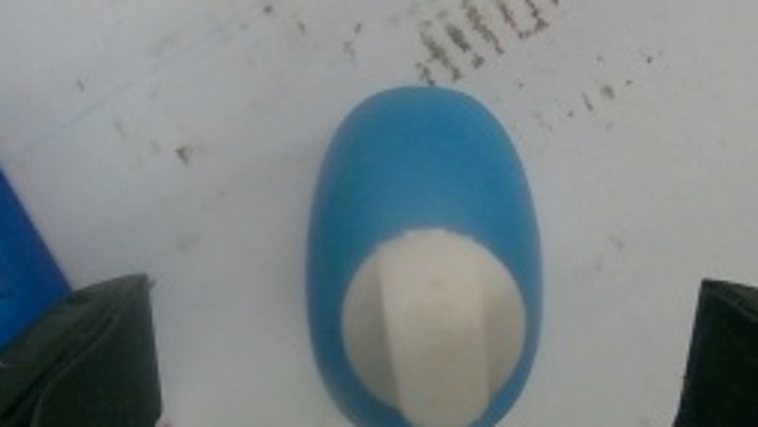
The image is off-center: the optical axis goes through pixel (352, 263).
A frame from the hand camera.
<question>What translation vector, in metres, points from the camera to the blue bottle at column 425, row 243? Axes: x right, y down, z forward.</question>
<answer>[0.013, -0.004, 0.115]</answer>
